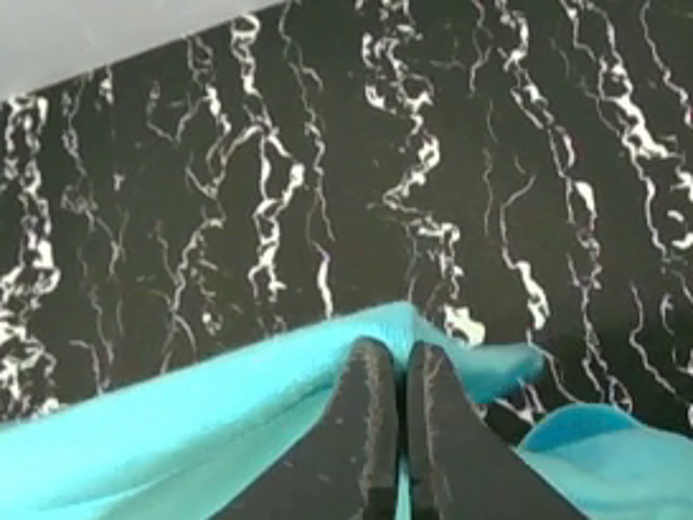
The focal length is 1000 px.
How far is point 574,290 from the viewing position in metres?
0.665

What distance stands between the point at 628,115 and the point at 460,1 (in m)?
0.183

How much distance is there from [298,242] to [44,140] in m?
0.277

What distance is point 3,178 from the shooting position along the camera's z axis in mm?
877

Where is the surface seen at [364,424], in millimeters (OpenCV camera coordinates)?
(2, 18, 107)

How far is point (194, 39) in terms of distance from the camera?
2.899ft

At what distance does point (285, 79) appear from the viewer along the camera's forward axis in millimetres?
830

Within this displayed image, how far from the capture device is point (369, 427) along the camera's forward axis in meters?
0.106

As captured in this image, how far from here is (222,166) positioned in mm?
809

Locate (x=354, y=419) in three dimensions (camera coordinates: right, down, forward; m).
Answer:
(0.001, 0.017, 0.108)

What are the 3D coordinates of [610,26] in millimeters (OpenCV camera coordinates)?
(205, -181, 753)

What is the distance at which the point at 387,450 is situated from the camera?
0.329ft

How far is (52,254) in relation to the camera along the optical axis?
0.823m

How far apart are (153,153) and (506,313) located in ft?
1.111

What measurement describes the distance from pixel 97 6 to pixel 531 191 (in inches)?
15.89

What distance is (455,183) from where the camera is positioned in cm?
73.3
